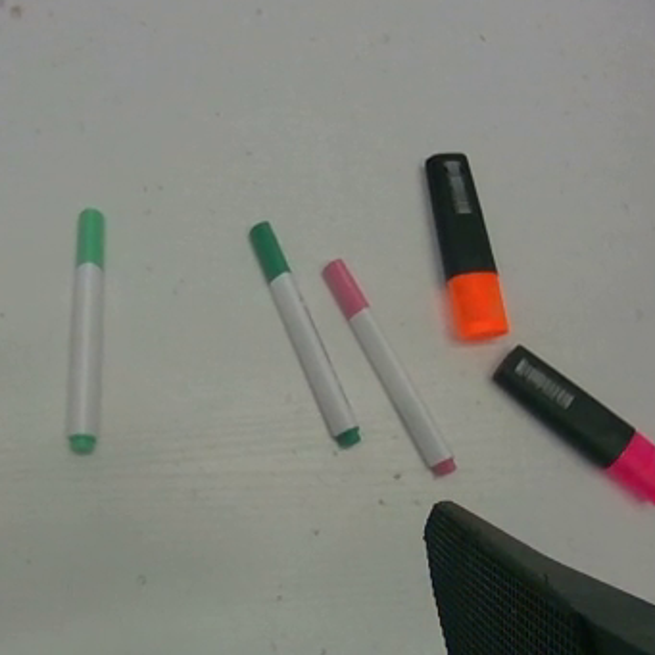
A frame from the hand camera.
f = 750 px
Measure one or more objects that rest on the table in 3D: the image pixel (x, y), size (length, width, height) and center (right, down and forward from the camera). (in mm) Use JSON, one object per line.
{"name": "black and orange highlighter", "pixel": [471, 275], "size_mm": [104, 27, 16], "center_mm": [70, -40, 418]}

